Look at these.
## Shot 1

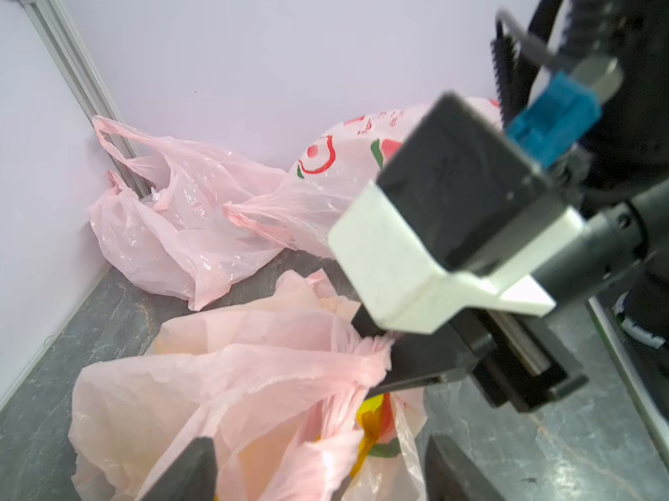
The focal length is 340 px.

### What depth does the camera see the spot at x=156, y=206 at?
20.6 inches

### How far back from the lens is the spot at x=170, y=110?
23.8 inches

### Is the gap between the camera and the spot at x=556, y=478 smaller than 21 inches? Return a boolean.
true

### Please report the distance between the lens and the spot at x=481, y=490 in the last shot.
2.8 inches

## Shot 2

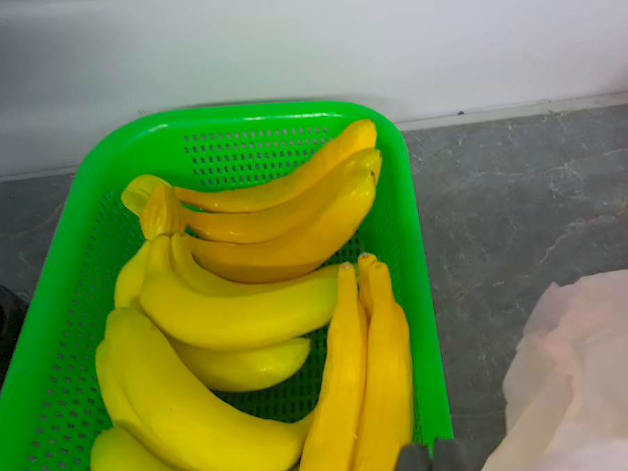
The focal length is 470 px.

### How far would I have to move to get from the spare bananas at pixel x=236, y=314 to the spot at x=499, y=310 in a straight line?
9.2 inches

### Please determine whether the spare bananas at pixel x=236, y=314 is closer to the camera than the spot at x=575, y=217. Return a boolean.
true

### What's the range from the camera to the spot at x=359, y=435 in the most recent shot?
11.7 inches

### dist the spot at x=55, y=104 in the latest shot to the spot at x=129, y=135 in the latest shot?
5.3 inches

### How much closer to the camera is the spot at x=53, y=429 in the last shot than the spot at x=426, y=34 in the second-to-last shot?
6.7 inches

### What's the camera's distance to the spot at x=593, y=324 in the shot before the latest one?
15.3 inches

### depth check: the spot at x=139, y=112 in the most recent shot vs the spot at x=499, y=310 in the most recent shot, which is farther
the spot at x=139, y=112 in the most recent shot

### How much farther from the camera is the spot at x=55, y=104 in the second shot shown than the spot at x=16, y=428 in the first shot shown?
6.1 inches

